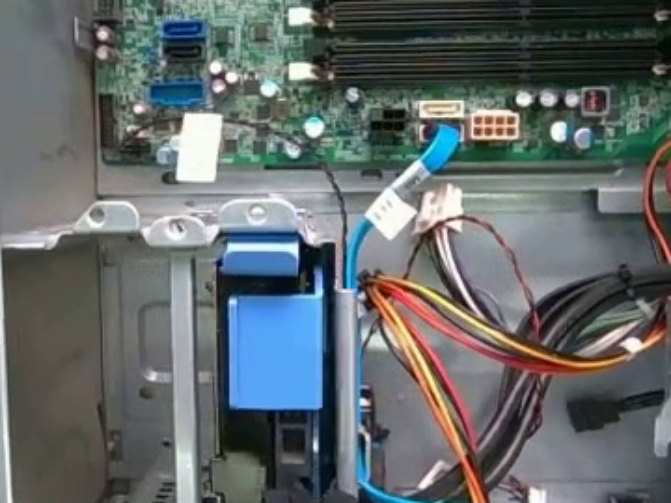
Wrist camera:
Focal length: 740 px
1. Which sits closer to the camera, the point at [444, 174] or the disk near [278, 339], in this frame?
The disk near [278, 339], I think.
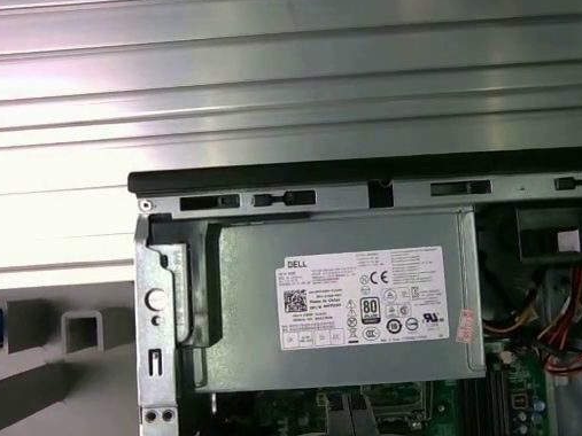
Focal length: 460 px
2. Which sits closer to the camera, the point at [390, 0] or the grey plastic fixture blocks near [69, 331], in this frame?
The grey plastic fixture blocks near [69, 331], I think.
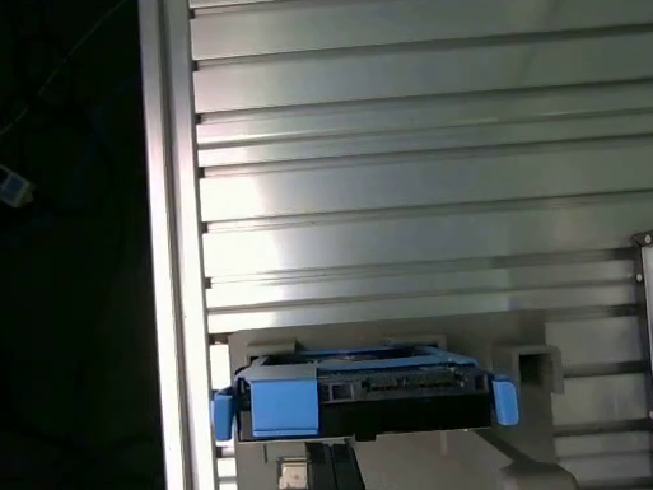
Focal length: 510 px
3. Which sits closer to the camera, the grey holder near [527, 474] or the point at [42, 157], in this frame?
The grey holder near [527, 474], I think.
